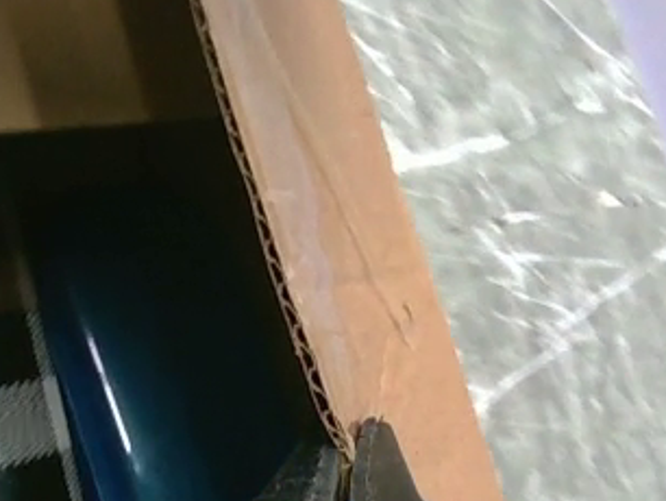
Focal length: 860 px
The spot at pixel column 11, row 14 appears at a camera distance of 154mm.
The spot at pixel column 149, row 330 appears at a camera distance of 216mm.
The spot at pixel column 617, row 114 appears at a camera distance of 530mm.
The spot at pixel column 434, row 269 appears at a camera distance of 379mm.
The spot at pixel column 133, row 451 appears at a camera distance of 203mm.
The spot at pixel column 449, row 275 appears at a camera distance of 385mm.
